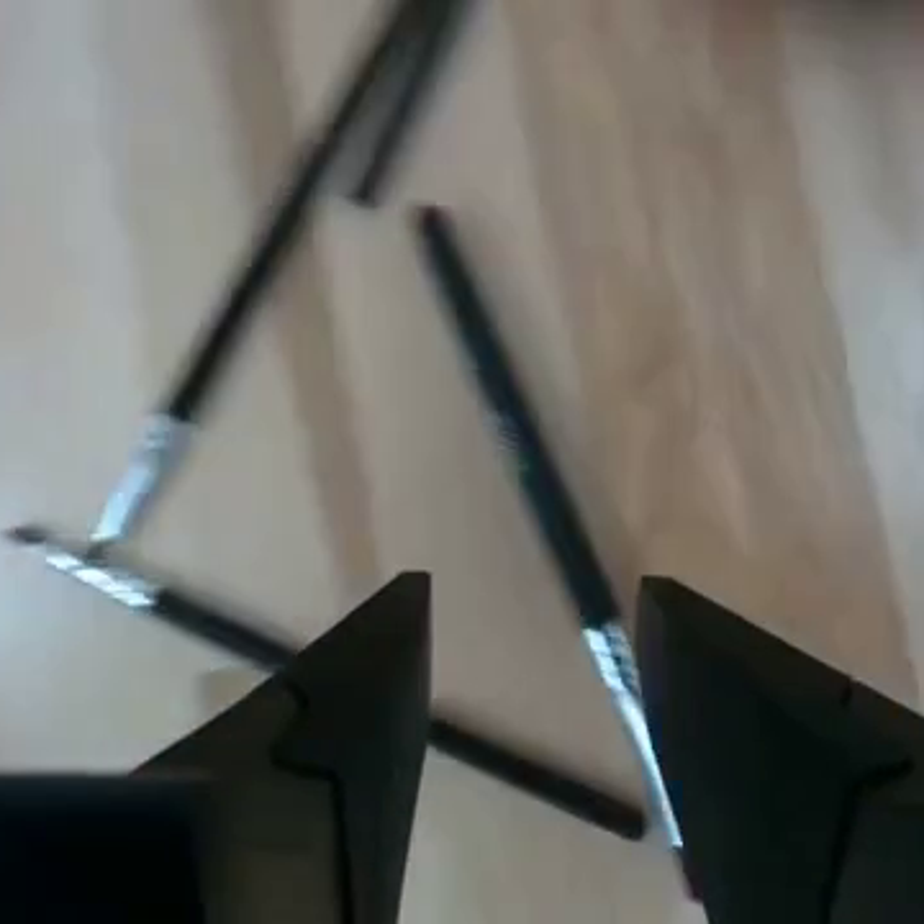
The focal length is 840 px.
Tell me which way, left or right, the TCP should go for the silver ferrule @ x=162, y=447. left
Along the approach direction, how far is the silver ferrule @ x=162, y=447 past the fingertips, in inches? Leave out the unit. 2.6
